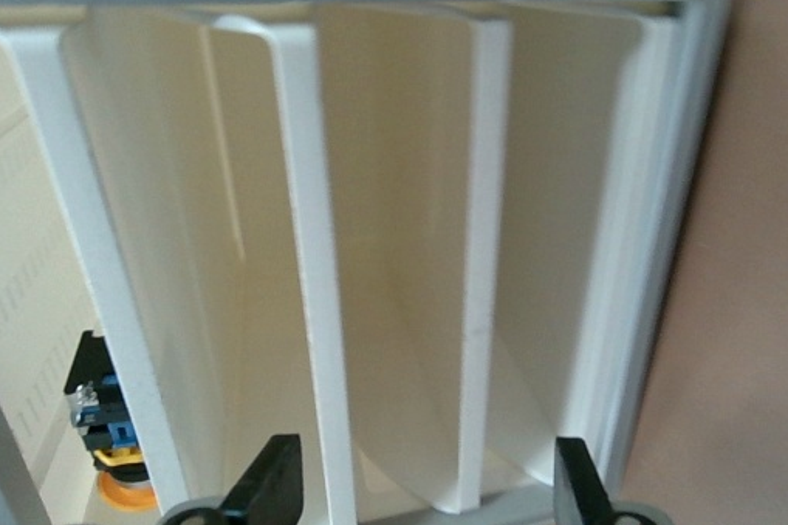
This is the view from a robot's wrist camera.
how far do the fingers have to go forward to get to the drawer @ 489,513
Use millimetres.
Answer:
About 155 mm.
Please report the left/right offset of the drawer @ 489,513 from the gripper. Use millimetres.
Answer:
25 mm right.
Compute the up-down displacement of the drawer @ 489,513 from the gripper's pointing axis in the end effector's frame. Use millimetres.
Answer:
92 mm down.
